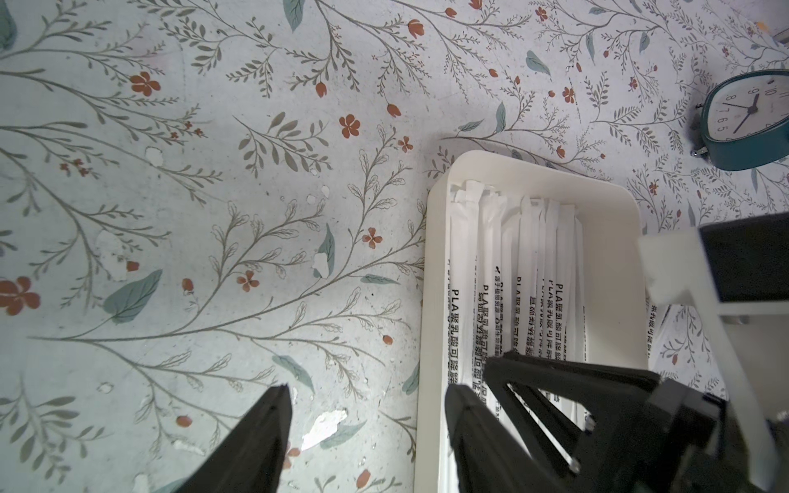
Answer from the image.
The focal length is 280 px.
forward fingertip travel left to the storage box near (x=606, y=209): 0.17 m
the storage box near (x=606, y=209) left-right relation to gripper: right
